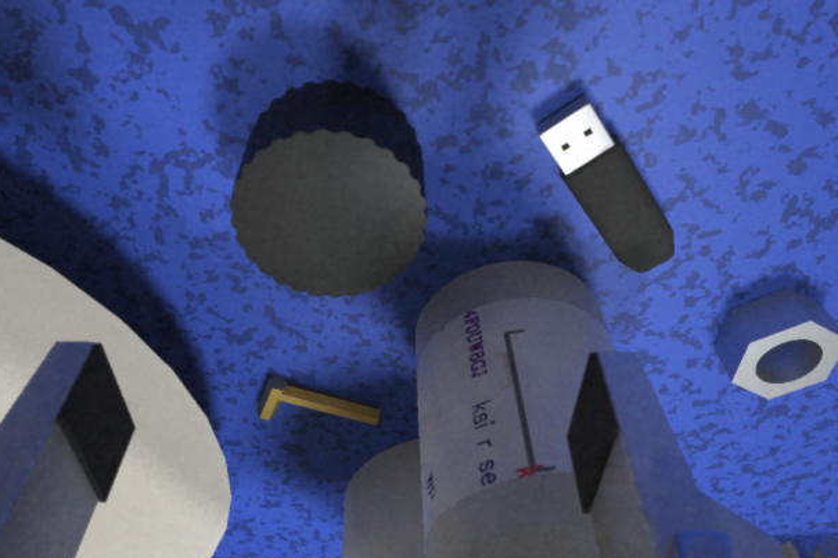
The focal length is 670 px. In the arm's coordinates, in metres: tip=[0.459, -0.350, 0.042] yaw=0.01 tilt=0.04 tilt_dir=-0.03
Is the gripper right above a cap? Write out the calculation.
Cap: at (331, 190)
Going straight down, the gripper lands at: (354, 262)
Offset right in the image: about -0.004 m
Offset up in the image: about 0.018 m
Image right, in the arm's axes = (cos(yaw), sin(yaw)) = (cos(0.01), sin(0.01)) = (1.000, 0.010)
Image up, in the arm's axes = (-sin(yaw), cos(yaw)) = (-0.010, 1.000)
Move = offset right * image right + offset up * image up = -0.004 * (1.000, 0.010) + 0.018 * (-0.010, 1.000) = (-0.004, 0.018) m
Goal = tip + move = (0.459, -0.350) + (-0.004, 0.018) = (0.455, -0.332) m
Length of the move = sqrt((-0.004)^2 + 0.018^2) = 0.018 m
Lined up (within 0.02 m)? 0.018 < 0.02, so yes
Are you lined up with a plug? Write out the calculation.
Plug: at (608, 186)
Going straight down, the gripper lands at: (354, 262)
Offset right in the image: about 0.056 m
Offset up in the image: about 0.009 m
Image right, in the arm's axes = (cos(yaw), sin(yaw)) = (cos(0.01), sin(0.01)) = (1.000, 0.010)
Image up, in the arm's axes = (-sin(yaw), cos(yaw)) = (-0.010, 1.000)
Move = offset right * image right + offset up * image up = 0.056 * (1.000, 0.010) + 0.009 * (-0.010, 1.000) = (0.056, 0.010) m
Goal = tip + move = (0.459, -0.350) + (0.056, 0.010) = (0.515, -0.340) m
Length of the move = sqrt(0.056^2 + 0.010^2) = 0.057 m
Lined up (within 0.02 m)? 0.057 >= 0.02, so no
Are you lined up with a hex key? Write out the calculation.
Hex key: at (313, 402)
Going straight down, the gripper lands at: (354, 262)
Offset right in the image: about -0.016 m
Offset up in the image: about -0.065 m
Image right, in the arm's axes = (cos(yaw), sin(yaw)) = (cos(0.01), sin(0.01)) = (1.000, 0.010)
Image up, in the arm's axes = (-sin(yaw), cos(yaw)) = (-0.010, 1.000)
Move = offset right * image right + offset up * image up = -0.016 * (1.000, 0.010) + (-0.065) * (-0.010, 1.000) = (-0.015, -0.065) m
Goal = tip + move = (0.459, -0.350) + (-0.015, -0.065) = (0.444, -0.415) m
Length of the move = sqrt((-0.015)^2 + (-0.065)^2) = 0.067 m
Lined up (within 0.02 m)? 0.067 >= 0.02, so no
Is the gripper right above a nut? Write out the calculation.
Nut: at (772, 328)
Going straight down, the gripper lands at: (354, 262)
Offset right in the image: about 0.106 m
Offset up in the image: about -0.030 m
Image right, in the arm's axes = (cos(yaw), sin(yaw)) = (cos(0.01), sin(0.01)) = (1.000, 0.010)
Image up, in the arm's axes = (-sin(yaw), cos(yaw)) = (-0.010, 1.000)
Move = offset right * image right + offset up * image up = 0.106 * (1.000, 0.010) + (-0.030) * (-0.010, 1.000) = (0.106, -0.029) m
Goal = tip + move = (0.459, -0.350) + (0.106, -0.029) = (0.565, -0.379) m
Length of the move = sqrt(0.106^2 + (-0.029)^2) = 0.110 m
Lined up (within 0.02 m)? 0.110 >= 0.02, so no
